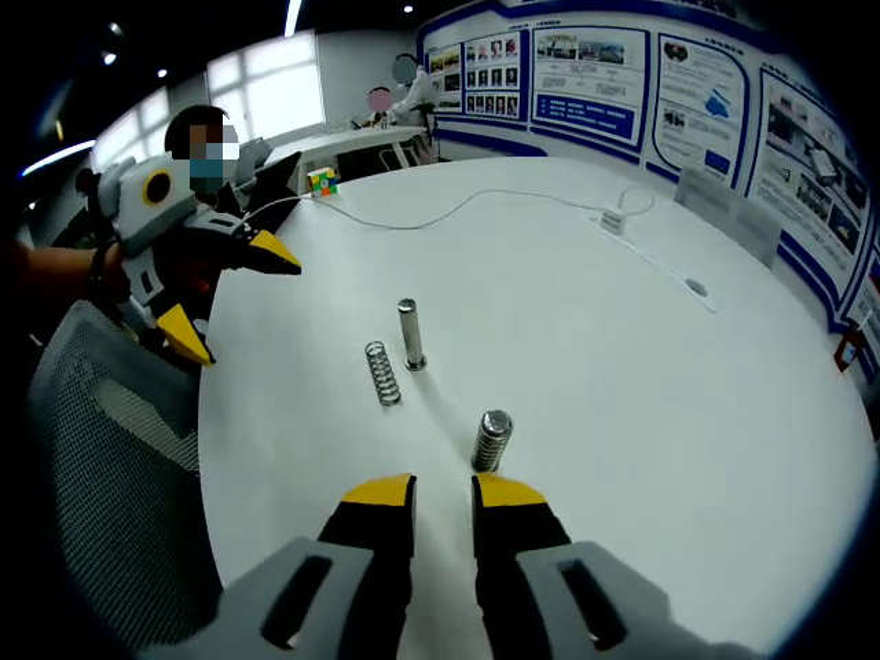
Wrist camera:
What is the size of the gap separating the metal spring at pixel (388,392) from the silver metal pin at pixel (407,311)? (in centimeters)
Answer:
1
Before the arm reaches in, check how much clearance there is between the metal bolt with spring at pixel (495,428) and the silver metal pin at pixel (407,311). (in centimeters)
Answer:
8
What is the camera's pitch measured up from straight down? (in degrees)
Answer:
45
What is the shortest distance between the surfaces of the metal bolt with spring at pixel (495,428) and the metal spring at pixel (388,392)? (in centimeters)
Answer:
7
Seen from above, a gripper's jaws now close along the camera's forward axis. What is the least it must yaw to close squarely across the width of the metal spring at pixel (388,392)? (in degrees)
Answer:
68
